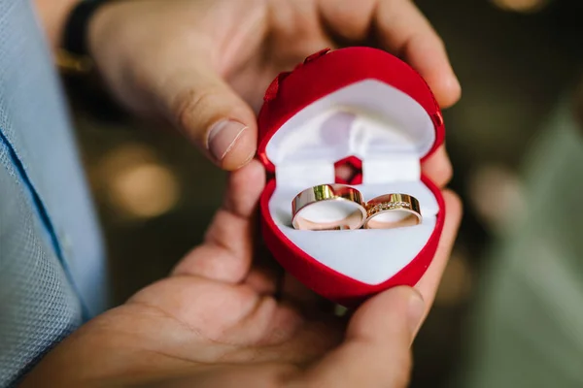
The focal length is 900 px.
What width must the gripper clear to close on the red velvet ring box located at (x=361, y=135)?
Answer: about 5.1 centimeters
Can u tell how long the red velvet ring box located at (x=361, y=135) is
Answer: about 7.5 centimeters
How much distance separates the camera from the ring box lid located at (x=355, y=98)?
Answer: about 27.1 centimeters
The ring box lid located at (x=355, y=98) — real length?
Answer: about 5.3 centimeters
